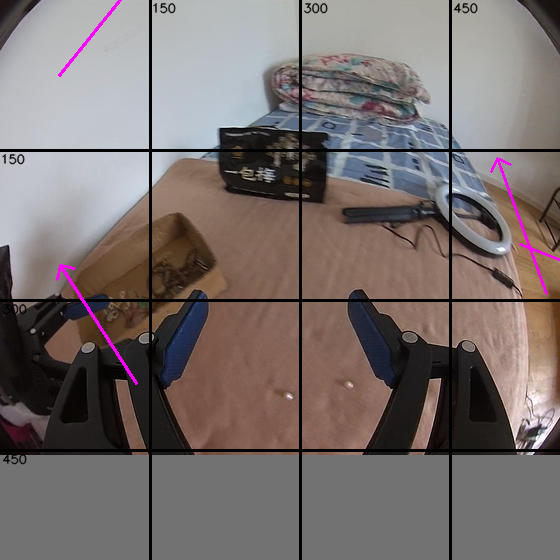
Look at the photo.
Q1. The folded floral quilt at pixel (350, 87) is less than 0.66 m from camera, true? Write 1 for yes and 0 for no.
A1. 0

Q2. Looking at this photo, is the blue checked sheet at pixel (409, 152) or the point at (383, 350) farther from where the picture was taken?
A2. The blue checked sheet at pixel (409, 152)

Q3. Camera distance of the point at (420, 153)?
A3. Approximately 0.68 m

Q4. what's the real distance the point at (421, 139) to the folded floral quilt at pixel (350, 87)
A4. Approximately 0.40 m

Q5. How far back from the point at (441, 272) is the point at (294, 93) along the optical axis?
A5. Approximately 0.61 m

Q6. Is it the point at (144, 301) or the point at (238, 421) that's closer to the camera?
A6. The point at (238, 421)

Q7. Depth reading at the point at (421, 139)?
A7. Approximately 0.79 m

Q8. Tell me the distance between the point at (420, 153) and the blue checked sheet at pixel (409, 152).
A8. Approximately 0.06 m

